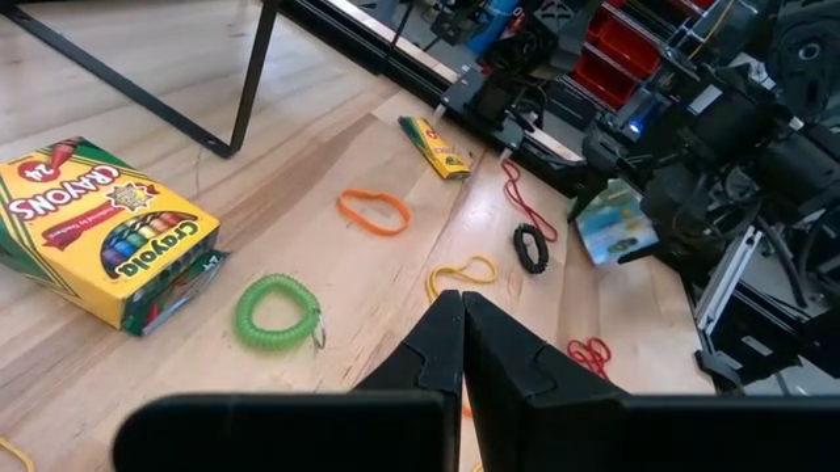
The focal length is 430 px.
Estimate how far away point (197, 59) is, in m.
0.403
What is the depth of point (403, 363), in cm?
6.8
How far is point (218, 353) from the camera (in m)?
0.227
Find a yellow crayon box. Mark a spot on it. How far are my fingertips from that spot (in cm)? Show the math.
Where the fingertips would meet: pixel (462, 314), depth: about 11.0 cm
Yellow crayon box: pixel (106, 228), depth: about 21.6 cm
Forward = object depth - fingertip depth = 21.6 - 11.0 = 10.6 cm
Right of the fingertips: about -17.3 cm
Down from the fingertips: about -2.5 cm
Distance = sqrt(forward^2 + right^2 + down^2) = sqrt(10.6^2 + (-17.3)^2 + (-2.5)^2) = 20.4 cm
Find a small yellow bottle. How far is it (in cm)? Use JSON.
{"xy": [433, 146], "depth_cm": 47.9}
